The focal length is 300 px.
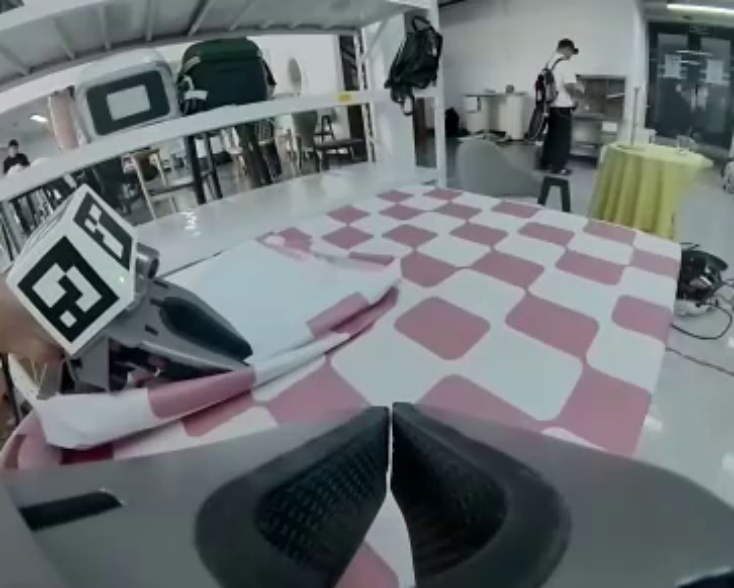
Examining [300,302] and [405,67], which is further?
[405,67]

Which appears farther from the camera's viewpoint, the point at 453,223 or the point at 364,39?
the point at 364,39

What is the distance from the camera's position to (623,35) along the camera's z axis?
2.30 meters

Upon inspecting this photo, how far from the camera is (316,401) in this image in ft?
0.83

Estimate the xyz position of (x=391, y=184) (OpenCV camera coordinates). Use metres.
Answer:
(0.106, -0.494, 1.320)

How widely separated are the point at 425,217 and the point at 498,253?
185 mm

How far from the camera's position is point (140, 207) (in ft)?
11.66

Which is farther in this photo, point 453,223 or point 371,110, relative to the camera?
point 371,110

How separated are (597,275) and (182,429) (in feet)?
1.54

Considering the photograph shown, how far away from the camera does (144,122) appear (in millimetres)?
729

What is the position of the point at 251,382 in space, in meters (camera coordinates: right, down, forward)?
(-0.101, 0.079, 0.263)

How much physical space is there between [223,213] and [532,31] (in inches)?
193.81

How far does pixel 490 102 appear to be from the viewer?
404.9 cm

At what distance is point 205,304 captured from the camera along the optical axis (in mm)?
290

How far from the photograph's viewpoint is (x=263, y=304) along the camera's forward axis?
38.1 centimetres

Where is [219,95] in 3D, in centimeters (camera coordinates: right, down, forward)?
(-50.1, -63.2, 83.3)

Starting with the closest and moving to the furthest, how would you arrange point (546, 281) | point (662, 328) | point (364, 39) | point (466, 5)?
1. point (662, 328)
2. point (546, 281)
3. point (364, 39)
4. point (466, 5)

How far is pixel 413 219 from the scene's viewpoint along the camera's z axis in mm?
549

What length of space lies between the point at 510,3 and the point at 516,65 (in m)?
0.99

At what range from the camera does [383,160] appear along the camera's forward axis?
1851mm

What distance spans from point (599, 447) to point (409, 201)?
0.57 m

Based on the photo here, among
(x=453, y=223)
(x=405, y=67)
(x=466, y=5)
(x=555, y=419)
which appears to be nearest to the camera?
(x=555, y=419)

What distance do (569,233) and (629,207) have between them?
52.92 inches
